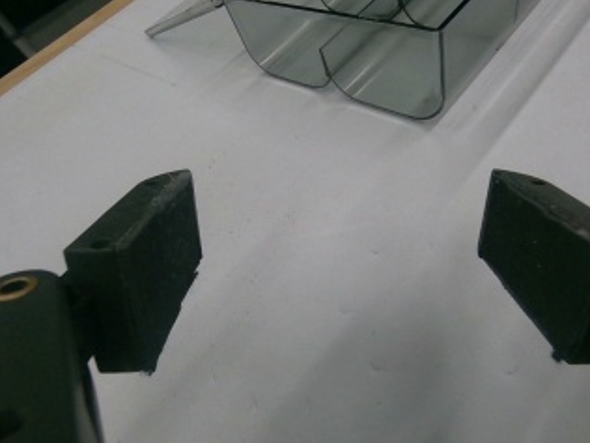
Query: What's farther from the viewpoint: the box at column 363, row 55 or the spot at pixel column 105, row 165?
Result: The spot at pixel column 105, row 165
Query: What's farther from the viewpoint: the spot at pixel column 226, row 328 or the spot at pixel column 400, row 427?
Result: The spot at pixel column 226, row 328
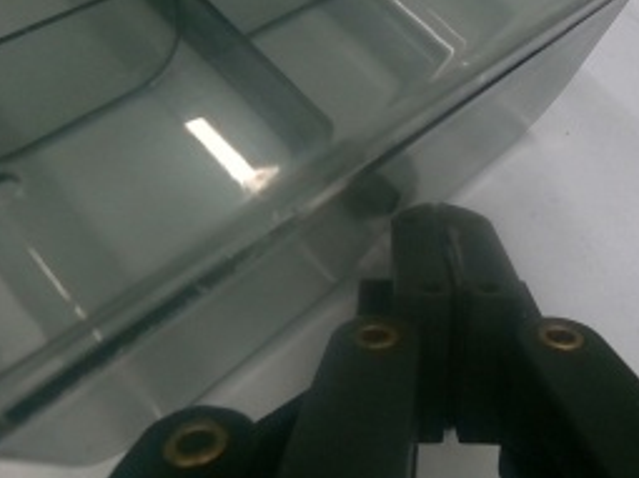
Query: What's farther from the viewpoint: the spot at pixel column 437, row 469 or the spot at pixel column 504, row 166?
Result: The spot at pixel column 504, row 166
Query: What's farther from the viewpoint: the spot at pixel column 615, row 296 or the spot at pixel column 429, row 316?
Result: The spot at pixel column 615, row 296
